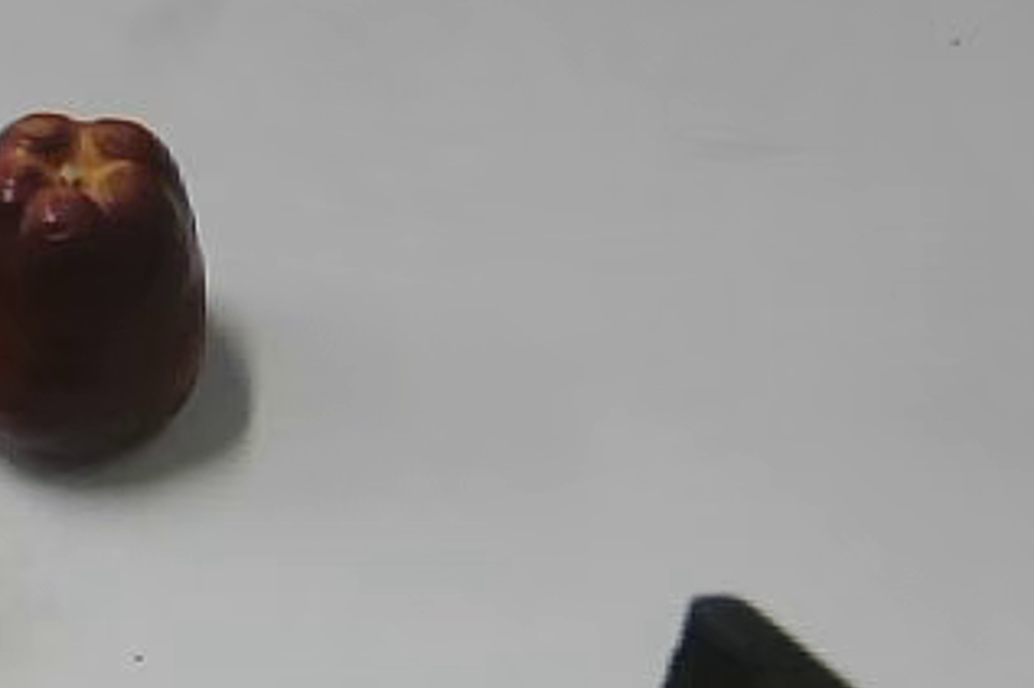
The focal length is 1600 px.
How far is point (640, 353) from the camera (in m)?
0.42
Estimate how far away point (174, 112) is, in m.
0.47
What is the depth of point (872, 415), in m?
0.41
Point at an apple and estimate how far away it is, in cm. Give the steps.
Location: (63, 265)
Edges: (60, 115), (60, 461)
Span in the image = 461 - 115 = 346 px
Real span: about 8.0 cm
Depth = focal length * real span / span in the image = 1600 * 8.0 / 346 = 37.0 cm
